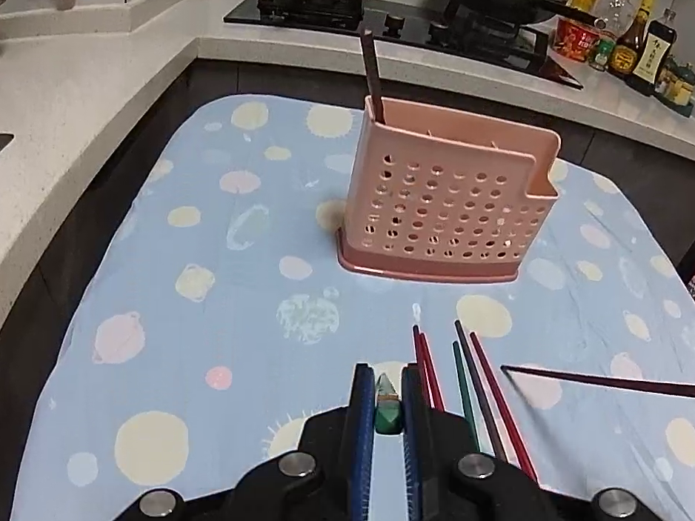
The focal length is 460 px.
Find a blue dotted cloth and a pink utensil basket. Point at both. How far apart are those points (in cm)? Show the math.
Blue dotted cloth: at (220, 323), depth ≈ 33.7 cm
Pink utensil basket: at (450, 192), depth ≈ 36.8 cm
Difference in the image plane ≈ 21.0 cm
Depth difference = 36.8 - 33.7 = 3.1 cm
Total distance = sqrt(difference in the image plane^2 + depth difference^2) = sqrt(21.0^2 + 3.1^2) = 21.2 cm
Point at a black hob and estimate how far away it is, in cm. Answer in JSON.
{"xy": [335, 8], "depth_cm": 90.0}
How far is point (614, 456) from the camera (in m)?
0.320
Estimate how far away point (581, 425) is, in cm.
34.0
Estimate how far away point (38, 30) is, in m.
0.589
